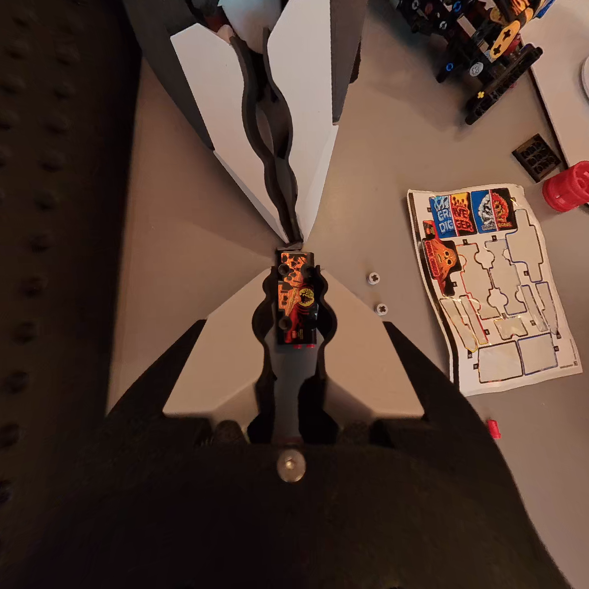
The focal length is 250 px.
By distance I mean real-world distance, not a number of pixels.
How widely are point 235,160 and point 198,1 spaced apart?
0.05 meters

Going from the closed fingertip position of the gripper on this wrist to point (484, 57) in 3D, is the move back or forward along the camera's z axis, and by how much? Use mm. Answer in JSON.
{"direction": "forward", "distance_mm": 32}

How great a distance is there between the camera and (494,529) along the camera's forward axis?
42mm

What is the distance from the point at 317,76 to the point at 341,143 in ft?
0.28

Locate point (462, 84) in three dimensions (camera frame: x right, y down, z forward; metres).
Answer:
(0.140, -0.175, 0.206)

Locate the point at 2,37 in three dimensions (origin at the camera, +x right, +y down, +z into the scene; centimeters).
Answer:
(-15.8, -13.9, 13.3)

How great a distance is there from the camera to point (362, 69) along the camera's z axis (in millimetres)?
194

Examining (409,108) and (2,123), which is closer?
(2,123)

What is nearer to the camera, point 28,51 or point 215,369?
point 215,369

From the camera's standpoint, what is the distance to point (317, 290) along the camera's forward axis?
127 millimetres

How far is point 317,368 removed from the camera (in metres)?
0.08

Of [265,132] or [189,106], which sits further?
[265,132]

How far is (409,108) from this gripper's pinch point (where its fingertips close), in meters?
0.17

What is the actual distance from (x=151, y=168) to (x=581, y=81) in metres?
0.37

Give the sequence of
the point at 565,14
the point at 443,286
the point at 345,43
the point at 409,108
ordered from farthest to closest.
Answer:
1. the point at 565,14
2. the point at 409,108
3. the point at 443,286
4. the point at 345,43

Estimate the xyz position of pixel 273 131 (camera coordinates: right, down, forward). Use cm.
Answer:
(-1.5, -11.4, 17.3)

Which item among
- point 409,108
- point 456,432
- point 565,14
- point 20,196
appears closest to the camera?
point 456,432

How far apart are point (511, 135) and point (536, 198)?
5.7 cm

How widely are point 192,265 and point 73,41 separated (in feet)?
0.47

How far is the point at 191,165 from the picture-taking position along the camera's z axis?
160 millimetres

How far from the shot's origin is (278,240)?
160mm

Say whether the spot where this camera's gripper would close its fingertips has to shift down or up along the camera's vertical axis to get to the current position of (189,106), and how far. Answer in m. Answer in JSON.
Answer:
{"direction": "up", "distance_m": 0.070}

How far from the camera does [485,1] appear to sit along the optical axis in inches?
7.51

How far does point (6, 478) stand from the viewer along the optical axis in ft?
0.34

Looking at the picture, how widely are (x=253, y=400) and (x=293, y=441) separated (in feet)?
0.29

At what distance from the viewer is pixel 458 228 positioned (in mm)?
181

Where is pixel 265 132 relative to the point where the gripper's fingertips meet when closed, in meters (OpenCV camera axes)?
(-0.021, -0.098, 0.020)
